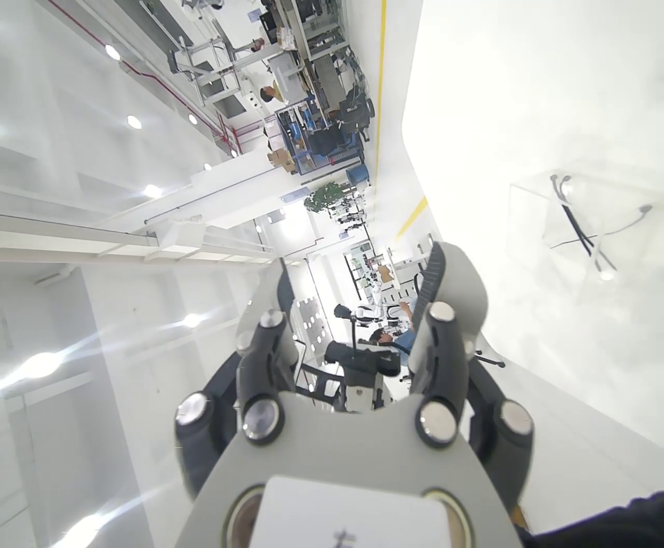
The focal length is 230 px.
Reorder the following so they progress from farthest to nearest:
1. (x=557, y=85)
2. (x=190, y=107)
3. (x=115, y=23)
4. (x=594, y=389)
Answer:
(x=190, y=107)
(x=115, y=23)
(x=594, y=389)
(x=557, y=85)

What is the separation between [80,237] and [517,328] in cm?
514.1

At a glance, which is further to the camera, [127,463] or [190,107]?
[190,107]

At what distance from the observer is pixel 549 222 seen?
0.248 metres

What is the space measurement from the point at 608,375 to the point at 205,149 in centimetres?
747.0

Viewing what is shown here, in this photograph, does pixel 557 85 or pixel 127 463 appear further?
pixel 127 463

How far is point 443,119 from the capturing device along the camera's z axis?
1.260 feet

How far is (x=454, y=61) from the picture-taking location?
1.020 feet

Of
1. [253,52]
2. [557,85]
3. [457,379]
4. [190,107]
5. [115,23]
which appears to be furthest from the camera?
[190,107]

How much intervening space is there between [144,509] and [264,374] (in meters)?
5.480

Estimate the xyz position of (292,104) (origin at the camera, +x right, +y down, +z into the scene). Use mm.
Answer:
(-938, -2407, 3645)

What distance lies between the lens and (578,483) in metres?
1.554

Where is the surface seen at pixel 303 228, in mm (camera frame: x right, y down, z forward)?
(-1462, -838, 6940)

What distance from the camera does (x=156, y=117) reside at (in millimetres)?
4961

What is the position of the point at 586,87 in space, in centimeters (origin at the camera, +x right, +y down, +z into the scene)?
(17.6, -12.6, 17.3)

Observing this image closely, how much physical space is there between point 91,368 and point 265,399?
199.62 inches

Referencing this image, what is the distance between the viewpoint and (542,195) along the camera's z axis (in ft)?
0.806

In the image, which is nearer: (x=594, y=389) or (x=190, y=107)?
(x=594, y=389)

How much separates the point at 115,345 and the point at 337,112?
5066 mm

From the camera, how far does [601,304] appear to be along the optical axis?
8.78 inches

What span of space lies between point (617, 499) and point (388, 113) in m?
3.541

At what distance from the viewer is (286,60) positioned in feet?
11.118

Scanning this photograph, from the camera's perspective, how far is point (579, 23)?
162 millimetres
